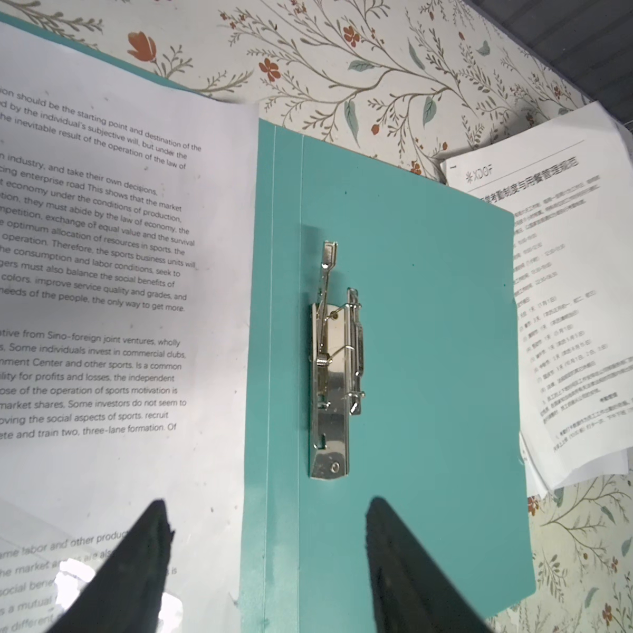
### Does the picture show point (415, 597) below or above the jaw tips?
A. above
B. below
B

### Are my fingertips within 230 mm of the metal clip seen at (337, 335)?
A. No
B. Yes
B

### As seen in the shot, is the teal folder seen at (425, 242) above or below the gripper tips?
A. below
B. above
B

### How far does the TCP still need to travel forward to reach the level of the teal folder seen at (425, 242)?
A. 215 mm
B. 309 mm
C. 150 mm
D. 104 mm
A

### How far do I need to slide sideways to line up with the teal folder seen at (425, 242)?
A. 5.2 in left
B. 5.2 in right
B

